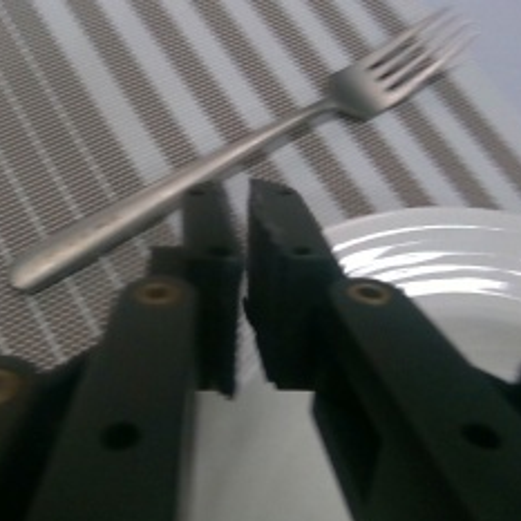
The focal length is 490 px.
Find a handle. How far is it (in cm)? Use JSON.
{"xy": [103, 229], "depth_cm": 15.5}
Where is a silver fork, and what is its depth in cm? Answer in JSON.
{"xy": [383, 79], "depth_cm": 18.9}
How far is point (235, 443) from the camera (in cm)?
11.9
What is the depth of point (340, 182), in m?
0.174
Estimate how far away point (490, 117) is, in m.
0.194
